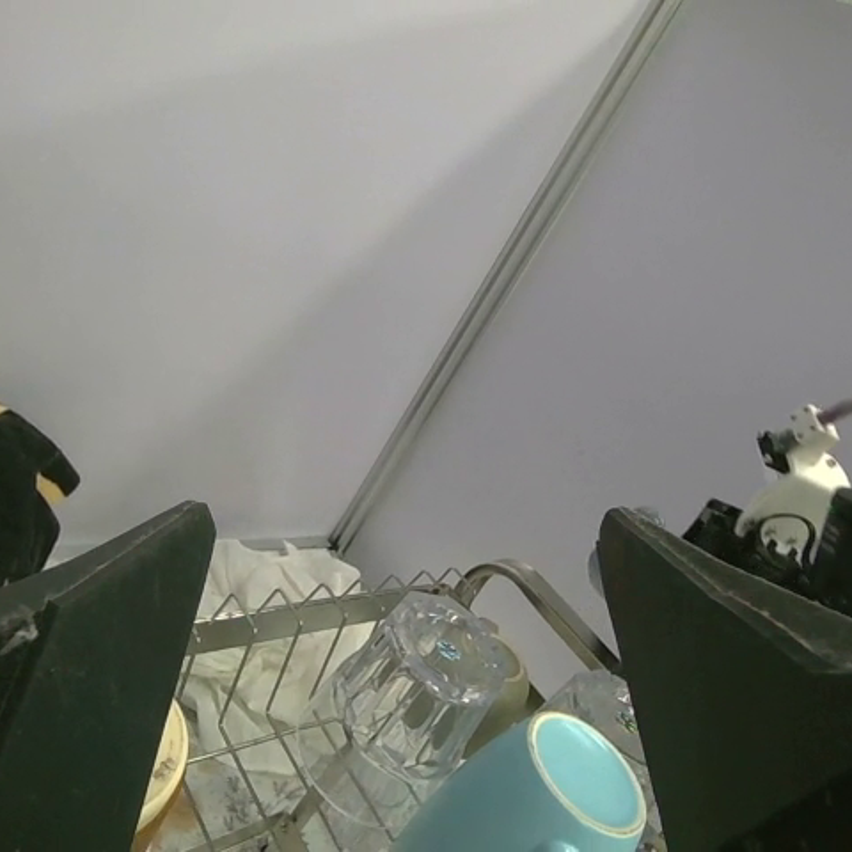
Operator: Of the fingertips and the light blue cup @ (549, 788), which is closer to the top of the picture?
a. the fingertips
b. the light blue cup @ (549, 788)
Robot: a. the fingertips
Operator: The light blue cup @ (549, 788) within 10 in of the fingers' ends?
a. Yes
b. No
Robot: a. Yes
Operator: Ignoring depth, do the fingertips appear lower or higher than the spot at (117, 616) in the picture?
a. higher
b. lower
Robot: a. higher
